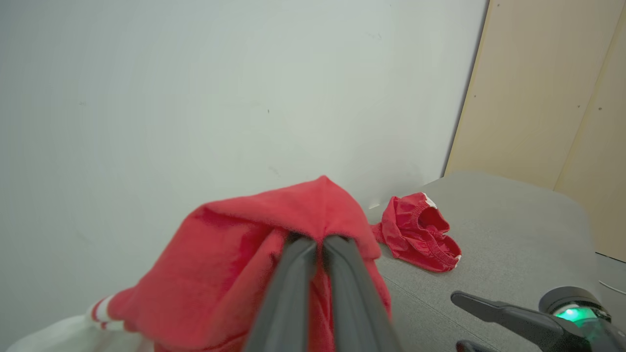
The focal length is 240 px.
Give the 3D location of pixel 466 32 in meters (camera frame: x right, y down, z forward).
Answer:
(0.844, -0.853, 1.256)

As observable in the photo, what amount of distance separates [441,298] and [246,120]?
565 mm

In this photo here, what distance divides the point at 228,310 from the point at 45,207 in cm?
52.4

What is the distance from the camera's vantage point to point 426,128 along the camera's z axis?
1.282m

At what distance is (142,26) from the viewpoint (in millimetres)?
402

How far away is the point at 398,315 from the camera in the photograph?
43.6 centimetres

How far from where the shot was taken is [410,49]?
95.4cm

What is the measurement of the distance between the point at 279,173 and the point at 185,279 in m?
0.625

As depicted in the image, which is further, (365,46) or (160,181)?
(365,46)

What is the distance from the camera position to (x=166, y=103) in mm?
465

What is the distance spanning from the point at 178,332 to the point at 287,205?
0.064 metres

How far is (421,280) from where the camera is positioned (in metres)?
0.453

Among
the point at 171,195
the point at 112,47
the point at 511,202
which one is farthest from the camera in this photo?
the point at 511,202

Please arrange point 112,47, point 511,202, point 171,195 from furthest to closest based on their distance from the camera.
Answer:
point 511,202
point 171,195
point 112,47

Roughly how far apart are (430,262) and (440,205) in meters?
0.294

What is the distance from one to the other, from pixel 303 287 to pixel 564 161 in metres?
1.612

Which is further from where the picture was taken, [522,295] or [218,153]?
[218,153]

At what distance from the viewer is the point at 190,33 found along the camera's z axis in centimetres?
45.5

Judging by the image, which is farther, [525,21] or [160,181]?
[525,21]

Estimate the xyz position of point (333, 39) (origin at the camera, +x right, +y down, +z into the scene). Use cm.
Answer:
(6.3, -43.6, 69.0)

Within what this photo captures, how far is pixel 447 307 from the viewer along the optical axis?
0.405 metres

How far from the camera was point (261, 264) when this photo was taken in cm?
8.4

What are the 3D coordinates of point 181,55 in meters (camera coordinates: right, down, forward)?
(-0.256, -0.260, 0.456)
